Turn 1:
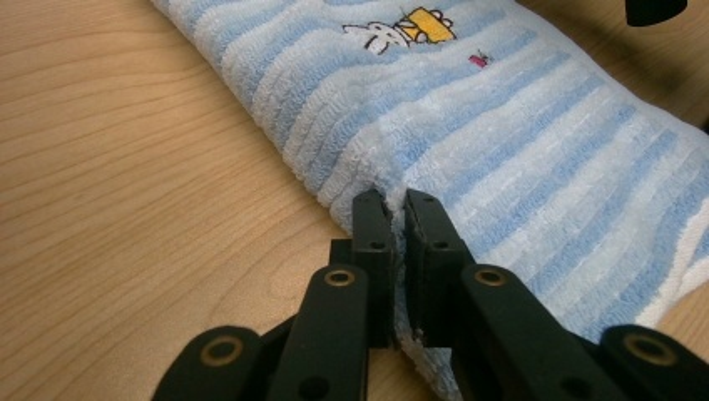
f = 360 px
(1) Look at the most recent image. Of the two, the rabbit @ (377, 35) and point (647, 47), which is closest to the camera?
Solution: The rabbit @ (377, 35)
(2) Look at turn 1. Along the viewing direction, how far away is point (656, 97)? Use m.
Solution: 0.181 metres
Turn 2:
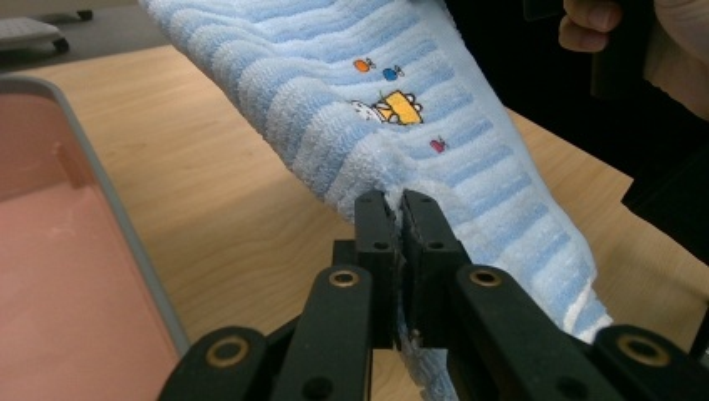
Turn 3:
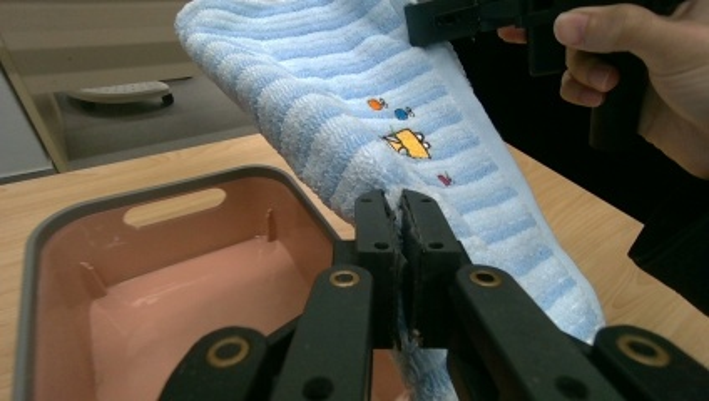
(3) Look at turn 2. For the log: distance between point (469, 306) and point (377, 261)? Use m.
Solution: 0.021 metres
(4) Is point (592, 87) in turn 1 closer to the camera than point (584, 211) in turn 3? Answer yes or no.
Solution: Yes
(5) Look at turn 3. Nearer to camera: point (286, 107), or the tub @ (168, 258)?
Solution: Point (286, 107)
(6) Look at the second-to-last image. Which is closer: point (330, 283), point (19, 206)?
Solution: Point (330, 283)
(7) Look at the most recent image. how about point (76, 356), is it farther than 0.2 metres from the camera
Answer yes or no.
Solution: Yes
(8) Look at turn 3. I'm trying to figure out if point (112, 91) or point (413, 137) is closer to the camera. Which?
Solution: Point (413, 137)
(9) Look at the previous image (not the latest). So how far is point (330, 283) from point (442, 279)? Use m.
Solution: 0.025 metres
